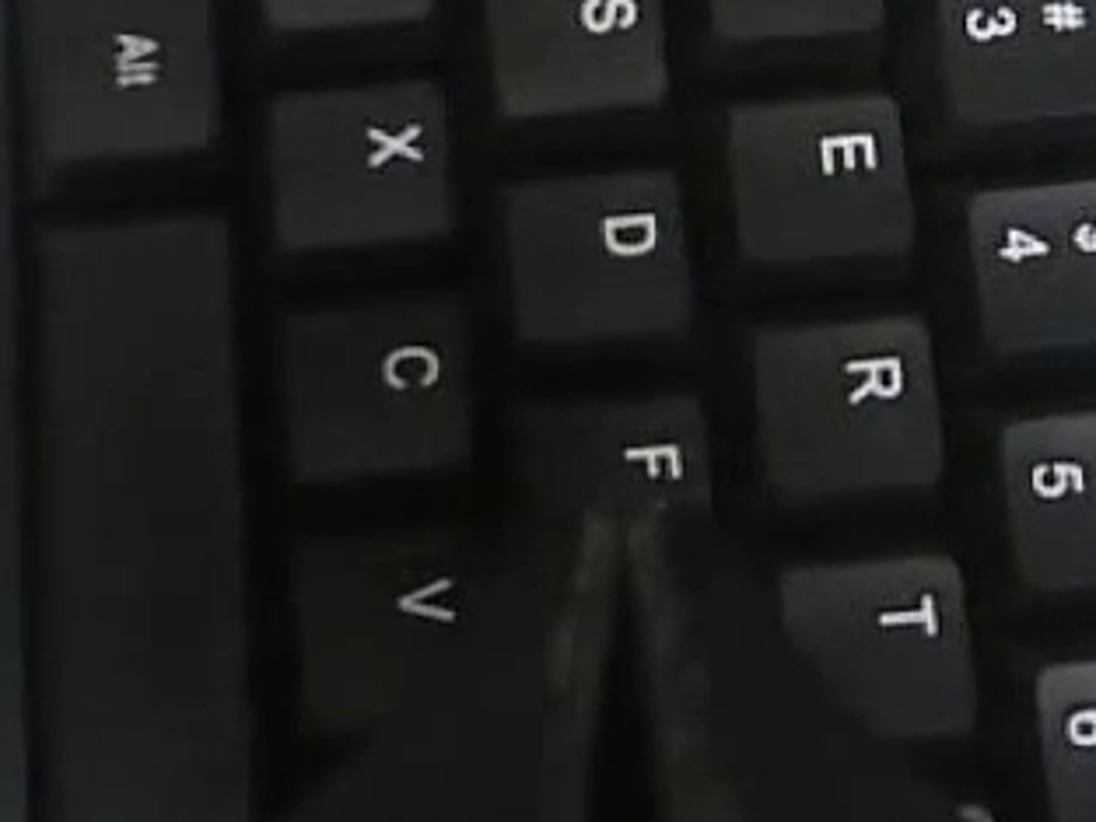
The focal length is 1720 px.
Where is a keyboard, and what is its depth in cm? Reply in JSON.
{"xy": [758, 1], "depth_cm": 14.6}
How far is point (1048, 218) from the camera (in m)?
0.142
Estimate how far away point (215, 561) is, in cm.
13.9
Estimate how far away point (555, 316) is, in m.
0.141
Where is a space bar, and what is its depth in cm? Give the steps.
Position in the image: (134, 627)
Endpoints: (40, 596), (239, 591)
Apparent span = √((239 − 40)² + (596 − 591)²) = 199 px
True span ≈ 1.6 cm
Distance = focal length × true span ÷ apparent span = 1720 × 1.6 ÷ 199 = 13.8 cm
